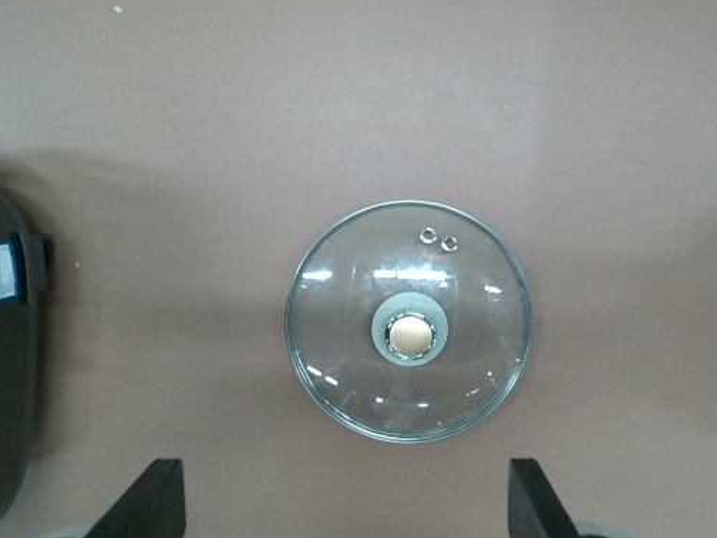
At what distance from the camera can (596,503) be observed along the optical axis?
21.79 inches

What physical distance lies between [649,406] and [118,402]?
1.751 ft

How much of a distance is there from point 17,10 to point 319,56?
0.937 ft

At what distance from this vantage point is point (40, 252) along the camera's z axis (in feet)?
1.686

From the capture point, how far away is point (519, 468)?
14.8 centimetres

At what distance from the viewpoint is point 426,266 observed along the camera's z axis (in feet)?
1.752

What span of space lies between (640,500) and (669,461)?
0.049m

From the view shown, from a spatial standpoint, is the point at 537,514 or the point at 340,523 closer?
the point at 537,514

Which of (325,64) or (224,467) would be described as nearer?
(325,64)

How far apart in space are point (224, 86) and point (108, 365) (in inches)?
11.73

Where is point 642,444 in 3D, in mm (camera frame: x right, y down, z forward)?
(287, 178, 544)

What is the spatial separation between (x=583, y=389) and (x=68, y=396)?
51.8 centimetres

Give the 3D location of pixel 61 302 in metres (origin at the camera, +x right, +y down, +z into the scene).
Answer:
(-0.293, 0.033, 0.556)

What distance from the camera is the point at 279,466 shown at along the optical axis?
56.6 centimetres

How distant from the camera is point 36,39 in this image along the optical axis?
0.526m

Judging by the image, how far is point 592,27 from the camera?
19.63 inches

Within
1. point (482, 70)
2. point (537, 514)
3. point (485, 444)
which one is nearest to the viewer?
point (537, 514)

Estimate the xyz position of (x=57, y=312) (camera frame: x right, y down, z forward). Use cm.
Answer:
(-29.8, 4.3, 55.8)

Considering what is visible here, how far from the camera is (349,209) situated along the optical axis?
53.1 cm

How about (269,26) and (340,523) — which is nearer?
(269,26)

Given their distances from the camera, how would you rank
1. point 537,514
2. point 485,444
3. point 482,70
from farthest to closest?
point 485,444, point 482,70, point 537,514

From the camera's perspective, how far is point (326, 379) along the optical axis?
21.75 inches

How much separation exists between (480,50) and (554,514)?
473mm
